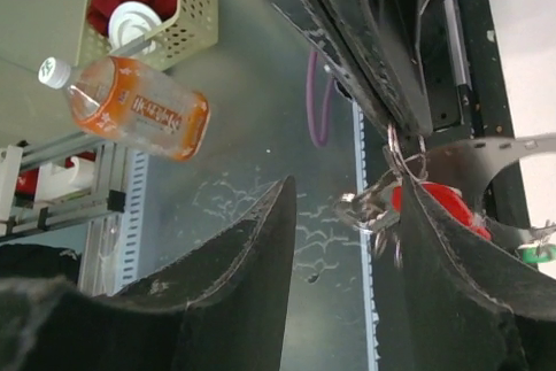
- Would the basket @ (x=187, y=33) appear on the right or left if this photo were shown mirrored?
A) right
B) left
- A)
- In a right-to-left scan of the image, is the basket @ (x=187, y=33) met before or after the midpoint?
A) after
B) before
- A)
